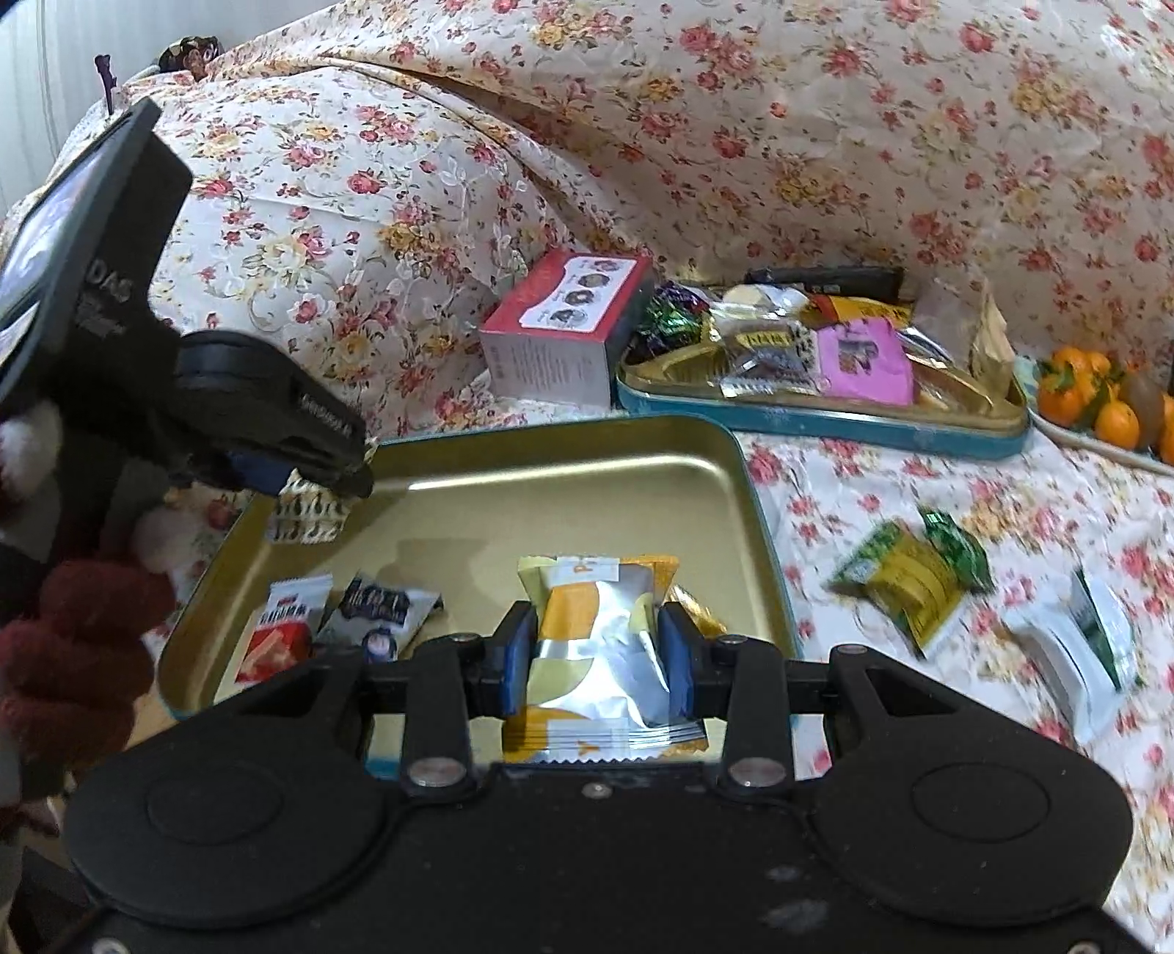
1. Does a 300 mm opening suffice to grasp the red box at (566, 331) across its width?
yes
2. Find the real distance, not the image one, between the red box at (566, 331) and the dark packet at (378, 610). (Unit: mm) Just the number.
227
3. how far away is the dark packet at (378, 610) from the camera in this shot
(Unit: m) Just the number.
0.243
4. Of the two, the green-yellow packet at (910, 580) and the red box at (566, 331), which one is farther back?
red box
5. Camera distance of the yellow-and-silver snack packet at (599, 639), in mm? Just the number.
126
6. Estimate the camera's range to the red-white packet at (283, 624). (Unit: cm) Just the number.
25.0
